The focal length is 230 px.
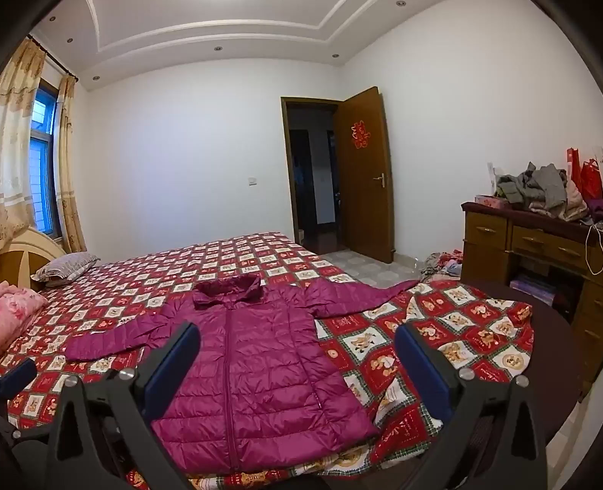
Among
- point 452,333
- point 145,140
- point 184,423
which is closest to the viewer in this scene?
point 184,423

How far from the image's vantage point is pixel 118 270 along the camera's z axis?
1.133 m

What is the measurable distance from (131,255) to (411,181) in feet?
9.257

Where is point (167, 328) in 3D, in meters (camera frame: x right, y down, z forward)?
(-0.302, 0.185, 0.448)

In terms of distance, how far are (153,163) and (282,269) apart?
1.961 meters

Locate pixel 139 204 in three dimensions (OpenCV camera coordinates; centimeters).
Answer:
(-159.8, -41.8, 191.2)

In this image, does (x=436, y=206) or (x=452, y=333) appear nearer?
(x=452, y=333)

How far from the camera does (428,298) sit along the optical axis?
502 mm

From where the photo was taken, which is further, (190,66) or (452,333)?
(190,66)

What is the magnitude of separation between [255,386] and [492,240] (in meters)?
1.114

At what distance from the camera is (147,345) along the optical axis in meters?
0.385

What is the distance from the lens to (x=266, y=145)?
7.750ft

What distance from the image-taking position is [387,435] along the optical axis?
205 mm

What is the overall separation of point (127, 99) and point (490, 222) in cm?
315.4

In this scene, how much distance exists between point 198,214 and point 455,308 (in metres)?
2.283

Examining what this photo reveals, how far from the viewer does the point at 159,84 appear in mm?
1737

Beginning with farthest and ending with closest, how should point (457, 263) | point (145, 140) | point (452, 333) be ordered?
point (145, 140) > point (457, 263) > point (452, 333)

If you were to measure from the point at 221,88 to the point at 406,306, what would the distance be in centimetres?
263.9

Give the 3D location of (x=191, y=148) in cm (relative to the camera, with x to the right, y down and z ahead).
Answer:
(-108.8, -97.8, 205.3)

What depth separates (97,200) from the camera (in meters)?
1.682

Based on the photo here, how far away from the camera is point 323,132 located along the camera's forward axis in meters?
3.130

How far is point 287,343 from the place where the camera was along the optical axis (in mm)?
389

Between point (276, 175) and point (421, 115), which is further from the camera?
point (276, 175)
